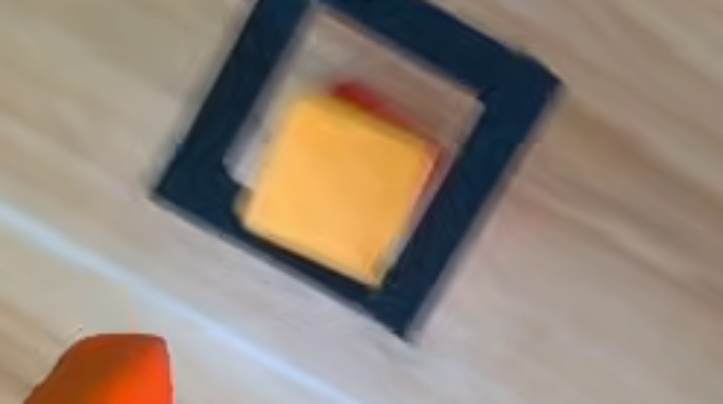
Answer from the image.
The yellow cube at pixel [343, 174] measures 4 centimeters across.
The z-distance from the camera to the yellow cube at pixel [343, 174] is 30 centimeters.
